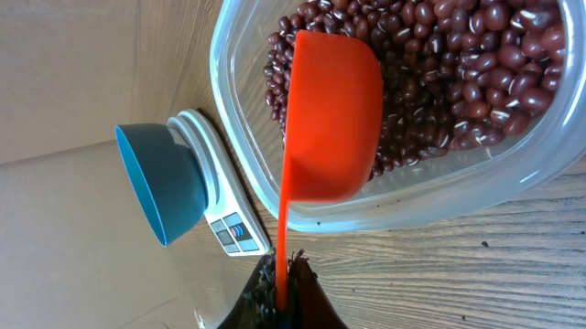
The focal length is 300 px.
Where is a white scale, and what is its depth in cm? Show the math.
Position in the image: (231, 217)
Opposite edges: (181, 111), (248, 254)
Size in the image = √((248 - 181)² + (254 - 111)²) = 158 px
Real size ≈ 21.2 cm
Distance = focal length × real size / size in the image = 300 × 21.2 / 158 = 40.3 cm
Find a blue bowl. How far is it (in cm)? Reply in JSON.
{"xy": [163, 173], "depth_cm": 32.6}
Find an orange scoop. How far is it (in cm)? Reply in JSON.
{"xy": [334, 109], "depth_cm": 9.4}
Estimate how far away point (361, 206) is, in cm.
11.6
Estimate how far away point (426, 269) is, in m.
0.19
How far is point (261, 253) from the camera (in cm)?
36.8
